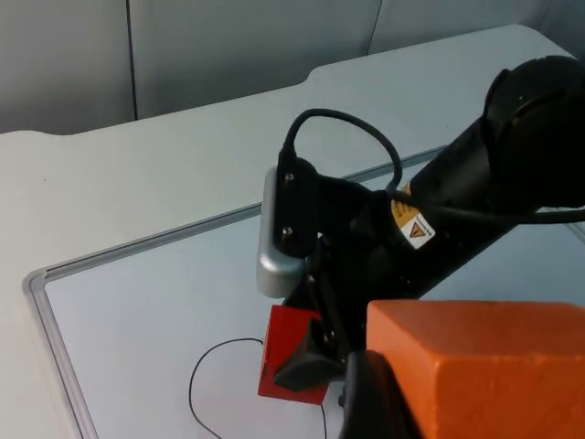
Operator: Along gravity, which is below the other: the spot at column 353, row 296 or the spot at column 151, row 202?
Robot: the spot at column 151, row 202
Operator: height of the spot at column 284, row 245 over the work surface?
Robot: 23.2 cm
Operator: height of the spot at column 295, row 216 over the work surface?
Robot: 23.1 cm
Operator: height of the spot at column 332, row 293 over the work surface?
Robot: 17.2 cm
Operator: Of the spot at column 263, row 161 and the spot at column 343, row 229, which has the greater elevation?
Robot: the spot at column 343, row 229
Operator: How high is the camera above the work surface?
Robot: 44.4 cm
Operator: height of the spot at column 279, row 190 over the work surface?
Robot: 23.0 cm
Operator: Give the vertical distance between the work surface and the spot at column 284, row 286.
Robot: 21.7 cm
